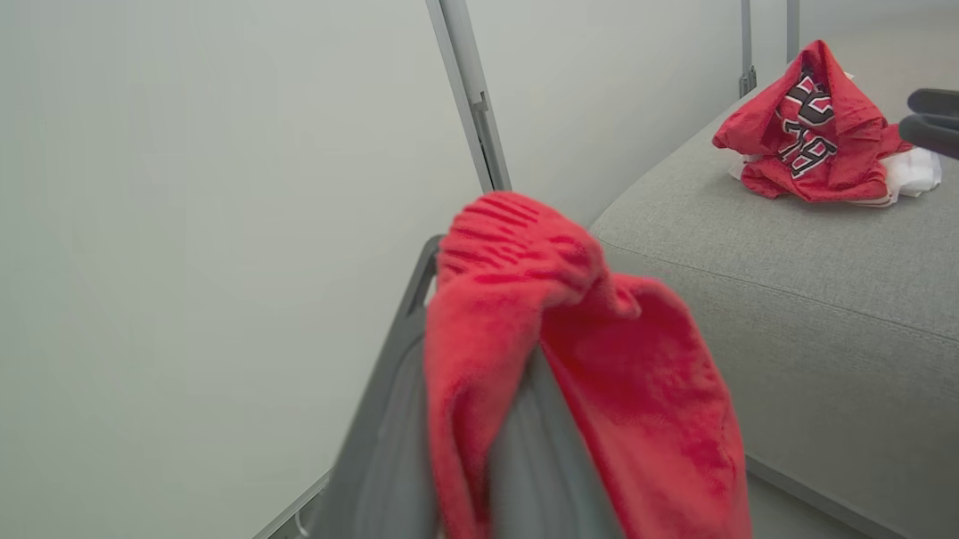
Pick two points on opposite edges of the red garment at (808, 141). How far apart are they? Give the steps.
Physical size ≈ 14.2 cm
Endpoints: (764, 90), (858, 199)
Size in the image = sqrt((858 - 764)^2 + (199 - 90)^2) = 144 px
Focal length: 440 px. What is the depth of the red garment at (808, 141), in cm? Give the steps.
Depth = focal length * physical size / size in the image = 440 * 14.2 / 144 = 43.4 cm
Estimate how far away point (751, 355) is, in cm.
41.6
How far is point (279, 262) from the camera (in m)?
0.580
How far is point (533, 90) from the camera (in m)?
0.834
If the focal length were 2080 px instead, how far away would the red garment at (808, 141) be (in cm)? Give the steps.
Depth = focal length * physical size / size in the image = 2080 * 14.2 / 144 = 205.1 cm
